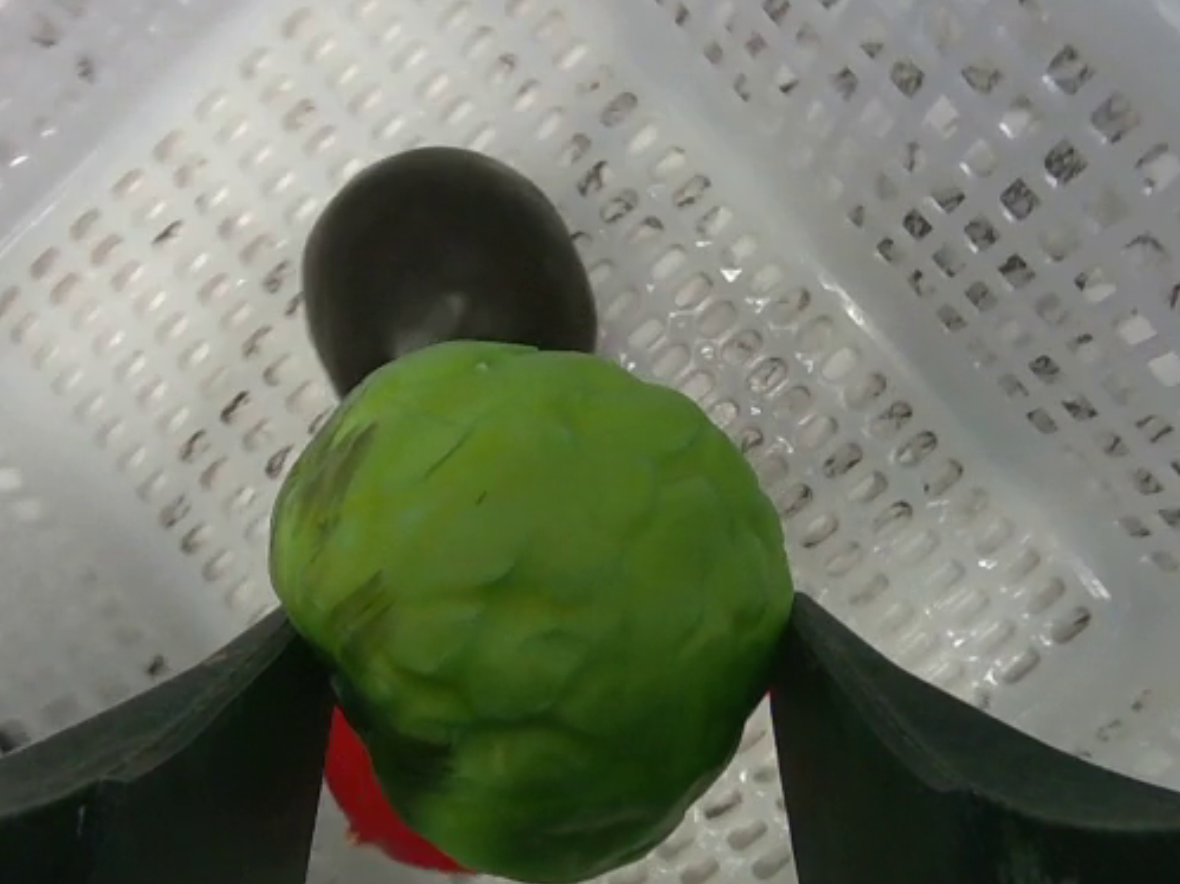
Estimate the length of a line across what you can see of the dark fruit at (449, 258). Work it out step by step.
Actual size ≈ 5.5 cm
Endpoints: (304, 285), (570, 237)
Size in pixels = √((570 - 304)² + (285 - 237)²) = 270 px
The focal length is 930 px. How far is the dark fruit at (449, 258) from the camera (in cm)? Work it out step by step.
Depth = focal length · actual size / size in pixels = 930 · 5.5 / 270 = 18.9 cm
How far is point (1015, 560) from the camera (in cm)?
22.6
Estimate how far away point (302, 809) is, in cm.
11.9
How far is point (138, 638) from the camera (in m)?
0.235
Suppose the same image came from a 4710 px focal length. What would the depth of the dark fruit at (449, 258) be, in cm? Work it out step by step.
Depth = focal length · actual size / size in pixels = 4710 · 5.5 / 270 = 95.9 cm
